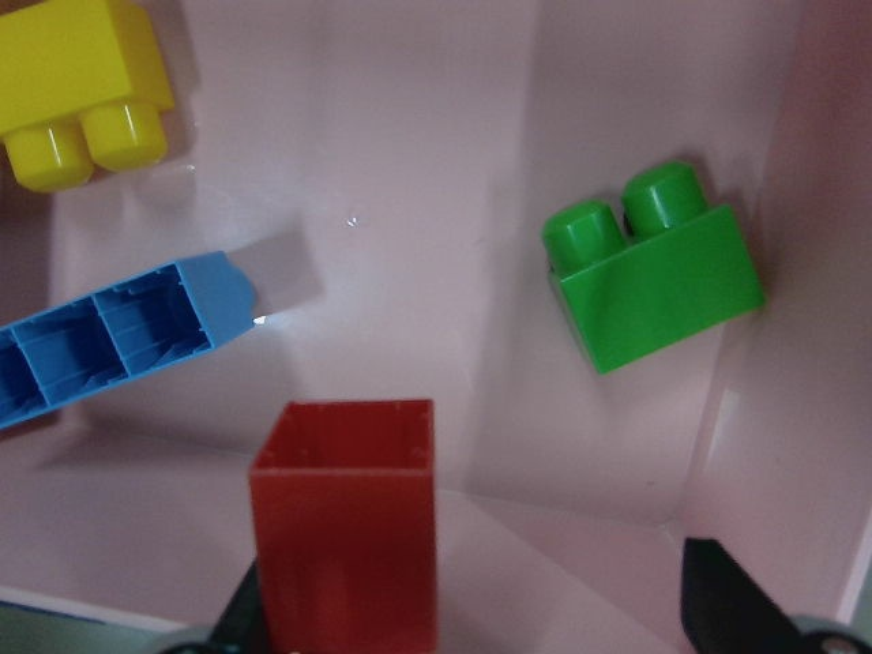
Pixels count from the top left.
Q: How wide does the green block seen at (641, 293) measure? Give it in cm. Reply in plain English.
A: The green block seen at (641, 293) has a width of 6.4 centimetres.
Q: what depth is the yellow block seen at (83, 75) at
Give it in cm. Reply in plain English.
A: The range from the camera to the yellow block seen at (83, 75) is 21.8 centimetres.
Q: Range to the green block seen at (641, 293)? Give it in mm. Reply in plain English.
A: The green block seen at (641, 293) appears at a camera distance of 221 millimetres.
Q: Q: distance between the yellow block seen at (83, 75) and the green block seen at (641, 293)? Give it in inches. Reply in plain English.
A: The real-world distance between the yellow block seen at (83, 75) and the green block seen at (641, 293) is approximately 8.2 inches.
